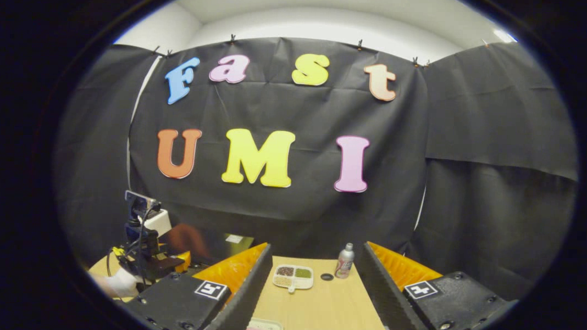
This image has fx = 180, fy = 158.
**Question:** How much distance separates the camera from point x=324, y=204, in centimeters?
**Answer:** Around 79.1cm.

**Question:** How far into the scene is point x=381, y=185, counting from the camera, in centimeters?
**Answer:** About 77.8cm.

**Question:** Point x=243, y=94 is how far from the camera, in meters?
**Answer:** Around 0.819m.

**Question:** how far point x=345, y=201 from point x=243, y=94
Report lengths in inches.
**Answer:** Roughly 31.7in in a straight line.

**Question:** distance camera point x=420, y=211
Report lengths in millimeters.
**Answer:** Close to 731mm.

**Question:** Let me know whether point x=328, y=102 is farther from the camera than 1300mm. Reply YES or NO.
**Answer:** NO

